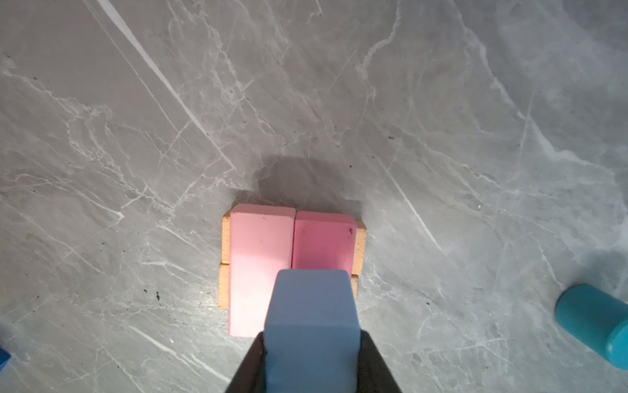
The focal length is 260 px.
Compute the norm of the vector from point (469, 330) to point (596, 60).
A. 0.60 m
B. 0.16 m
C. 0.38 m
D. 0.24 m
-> B
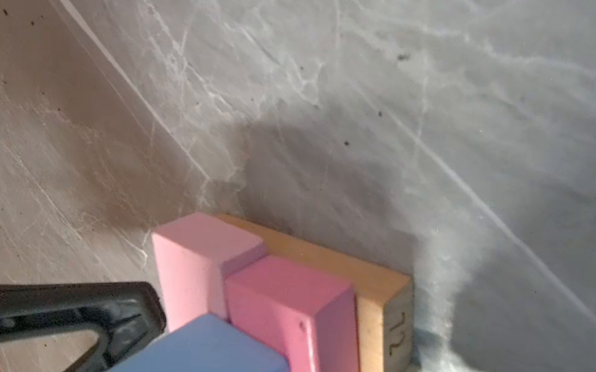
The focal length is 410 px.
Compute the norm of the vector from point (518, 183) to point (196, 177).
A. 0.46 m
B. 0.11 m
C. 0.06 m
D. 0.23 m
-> B
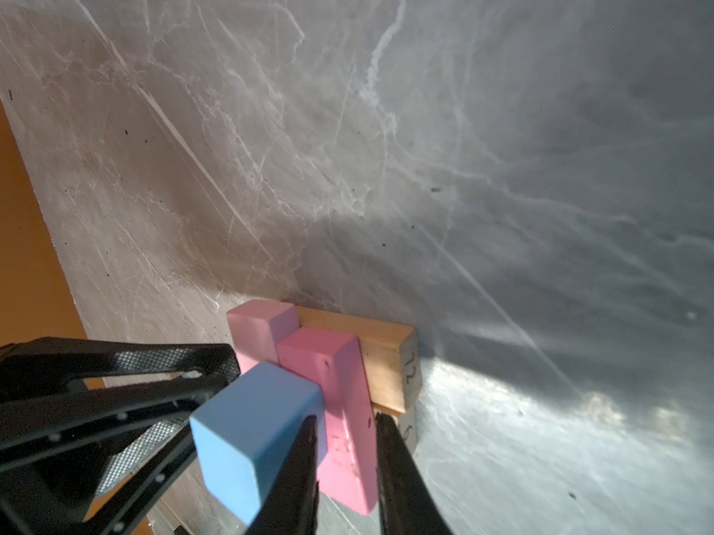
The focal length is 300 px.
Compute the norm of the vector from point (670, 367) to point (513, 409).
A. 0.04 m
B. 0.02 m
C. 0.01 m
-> A
